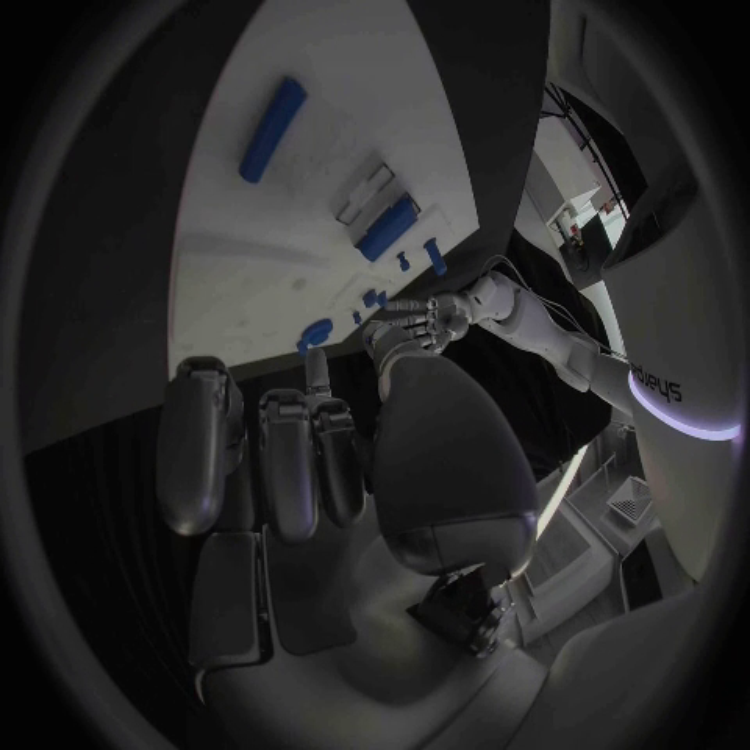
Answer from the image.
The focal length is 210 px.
longest dimension the block seen at <388, 228>
The span of the block seen at <388, 228> along its longest direction is 6.1 centimetres.

Can you estimate how wide the block seen at <388, 228> actually is?
Measured across, the block seen at <388, 228> comes to 2.5 centimetres.

Please estimate how far the block seen at <388, 228> lies from the board seen at <313, 203>.
The actual distance between the block seen at <388, 228> and the board seen at <313, 203> is close to 7.1 centimetres.

I'd like to know which is nearer the camera: the board seen at <313, 203> or the block seen at <388, 228>.
Comparing how far the board seen at <313, 203> and the block seen at <388, 228> are from the camera, the nearer is the board.

